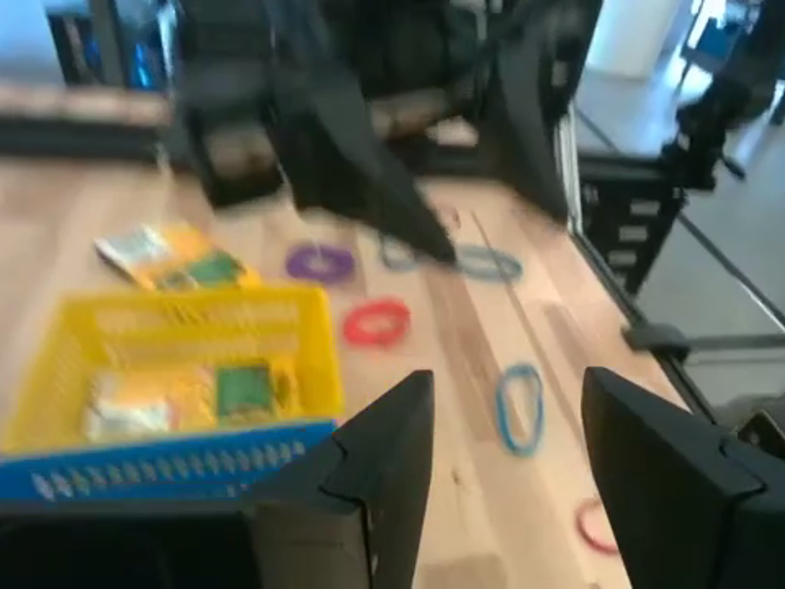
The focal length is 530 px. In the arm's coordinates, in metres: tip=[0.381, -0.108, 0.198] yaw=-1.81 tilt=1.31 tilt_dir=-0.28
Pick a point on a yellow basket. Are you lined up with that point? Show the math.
Yellow basket: at (169, 360)
Where the gripper would land if lowered straight down: below the image
Gap right in the image ≈ -0.178 m
Gap up in the image ≈ 0.180 m
Image right, in the arm's axes = (cos(yaw), sin(yaw)) = (cos(-1.81), sin(-1.81)) = (-0.237, -0.972)
Image up, in the arm's axes = (-sin(yaw), cos(yaw)) = (0.972, -0.237)
Move = gap right × image right + gap up × image up = -0.178 × (-0.237, -0.972) + 0.180 × (0.972, -0.237) = (0.217, 0.130) m
Goal = tip + move = (0.381, -0.108) + (0.217, 0.130) = (0.598, 0.022) m
Length of the move = √(0.217² + 0.130²) = 0.253 m
Lined up (within 0.02 m)? 0.253 ≥ 0.02, so no
